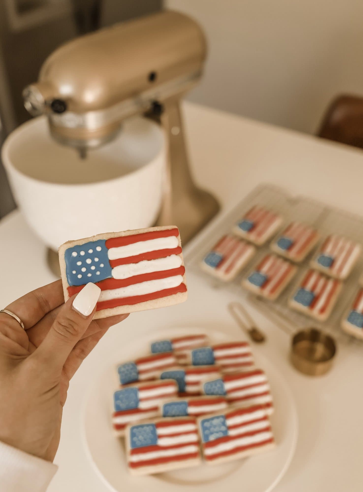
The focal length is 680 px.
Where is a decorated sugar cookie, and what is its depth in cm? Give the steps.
Location: (127, 269)
Edge pixels: (61, 269), (184, 270)
Apparent span = √((184 - 61)² + (270 - 269)²) = 123 px
Real span ≈ 8.5 cm
Distance = focal length · real span / apparent span = 680 · 8.5 / 123 = 47.0 cm
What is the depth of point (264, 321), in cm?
64.9
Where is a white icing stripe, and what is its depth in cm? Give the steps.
Location: (140, 289)
Edge pixels: (99, 297), (182, 280)
Apparent span = √((182 - 99)² + (297 - 280)²) = 85 px
Real span ≈ 5.9 cm
Distance = focal length · real span / apparent span = 680 · 5.9 / 85 = 47.2 cm
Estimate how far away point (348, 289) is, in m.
0.684
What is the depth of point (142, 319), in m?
0.647
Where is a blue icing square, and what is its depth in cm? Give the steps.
Location: (87, 263)
Edge pixels: (66, 275), (107, 250)
Apparent span = √((107 - 66)² + (275 - 250)²) = 48 px
Real span ≈ 3.3 cm
Distance = focal length · real span / apparent span = 680 · 3.3 / 48 = 46.8 cm
